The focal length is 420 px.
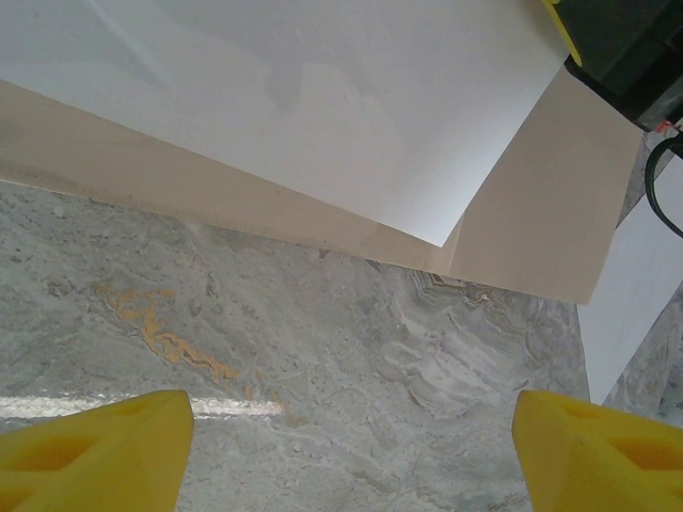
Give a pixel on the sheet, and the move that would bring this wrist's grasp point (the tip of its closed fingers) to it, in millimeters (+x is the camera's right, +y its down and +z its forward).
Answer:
(299, 96), offset (-21, -103, 85)

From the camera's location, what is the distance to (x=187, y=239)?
0.16 meters

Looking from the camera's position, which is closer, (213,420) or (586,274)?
(213,420)

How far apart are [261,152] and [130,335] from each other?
0.09m

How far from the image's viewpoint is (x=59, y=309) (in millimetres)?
141

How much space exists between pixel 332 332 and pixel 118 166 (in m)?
0.12

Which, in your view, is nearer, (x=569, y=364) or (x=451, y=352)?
(x=451, y=352)

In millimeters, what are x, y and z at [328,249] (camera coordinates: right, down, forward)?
(-9, -4, 203)

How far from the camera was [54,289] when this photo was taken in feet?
0.46

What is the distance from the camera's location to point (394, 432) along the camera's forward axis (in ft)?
0.87

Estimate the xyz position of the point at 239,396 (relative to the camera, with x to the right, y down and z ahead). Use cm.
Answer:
(-4.9, 6.4, 19.1)

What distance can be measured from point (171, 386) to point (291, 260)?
0.239 feet

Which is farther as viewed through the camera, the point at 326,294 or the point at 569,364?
the point at 569,364

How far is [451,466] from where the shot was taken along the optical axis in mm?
315

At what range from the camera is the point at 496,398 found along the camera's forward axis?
335mm

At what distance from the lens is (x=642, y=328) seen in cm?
52.5

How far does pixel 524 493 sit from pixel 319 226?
0.37 m

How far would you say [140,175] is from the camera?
0.483 feet
